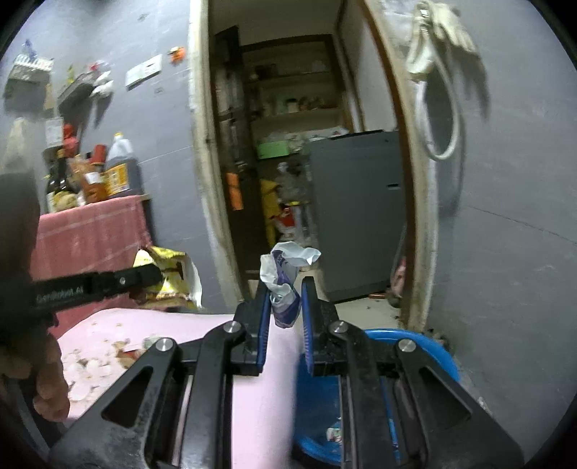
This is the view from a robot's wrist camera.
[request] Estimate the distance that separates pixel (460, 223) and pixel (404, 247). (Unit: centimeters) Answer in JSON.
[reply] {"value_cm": 46}
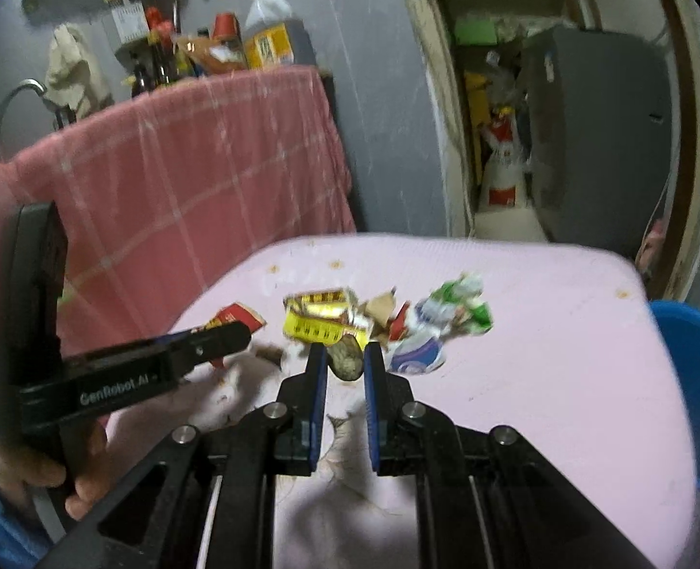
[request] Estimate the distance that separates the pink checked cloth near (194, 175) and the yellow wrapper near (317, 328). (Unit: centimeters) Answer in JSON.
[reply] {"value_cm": 25}
